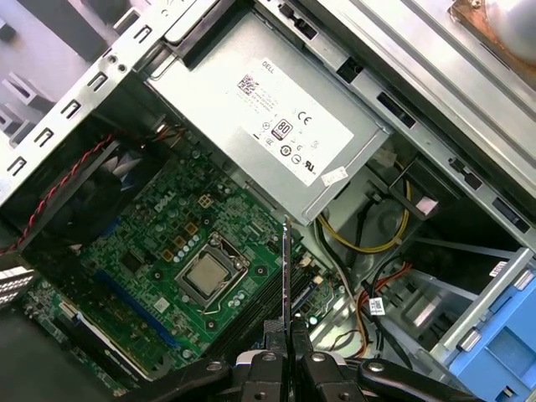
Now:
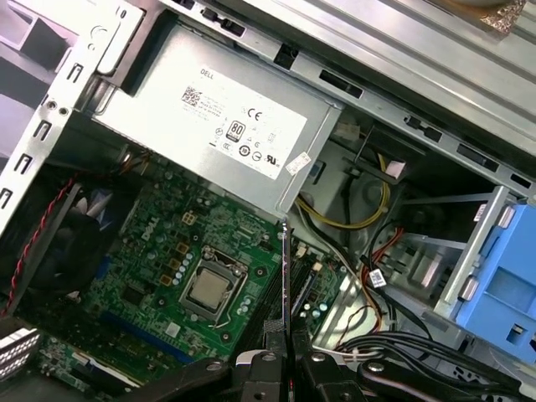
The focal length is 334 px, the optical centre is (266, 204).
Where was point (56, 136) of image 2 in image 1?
[109, 90]
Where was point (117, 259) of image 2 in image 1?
[125, 222]
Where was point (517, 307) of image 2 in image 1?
[513, 370]
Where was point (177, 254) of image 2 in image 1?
[184, 232]
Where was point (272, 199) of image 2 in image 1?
[301, 204]
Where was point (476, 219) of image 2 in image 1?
[492, 274]
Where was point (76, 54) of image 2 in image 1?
[148, 16]
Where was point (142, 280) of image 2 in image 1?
[144, 249]
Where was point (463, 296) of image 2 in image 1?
[462, 345]
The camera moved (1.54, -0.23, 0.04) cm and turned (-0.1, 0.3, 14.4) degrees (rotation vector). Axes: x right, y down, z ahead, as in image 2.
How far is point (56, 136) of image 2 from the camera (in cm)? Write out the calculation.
Match in image 1: (109, 90)
Lens distortion: small
Without the rotation = (109, 90) rotated by (0.1, -0.3, -14.4) degrees = (83, 132)
Disparity in x = 83 − 56 = 27 px
Pixels from centre = 83 − 266 = -183 px
Depth = (focal length × move right − pixels from centre × move ahead) ÷ disparity = (334 × 1.54 − (-183) × 0.04) ÷ 27 = (514.36 − (-7.32)) ÷ 27 = 521.68 ÷ 27 = 19.3 cm
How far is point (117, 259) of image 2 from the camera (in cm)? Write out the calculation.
Match in image 1: (125, 222)
Lens distortion: small
Without the rotation = (125, 222) rotated by (0.1, -0.3, -14.4) degrees = (132, 256)
Disparity in x = 132 − 117 = 15 px
Pixels from centre = 132 − 266 = -134 px
Depth = (focal length × move right − pixels from centre × move ahead) ÷ disparity = (334 × 1.54 − (-134) × 0.04) ÷ 15 = (514.36 − (-5.36)) ÷ 15 = 519.72 ÷ 15 = 34.6 cm
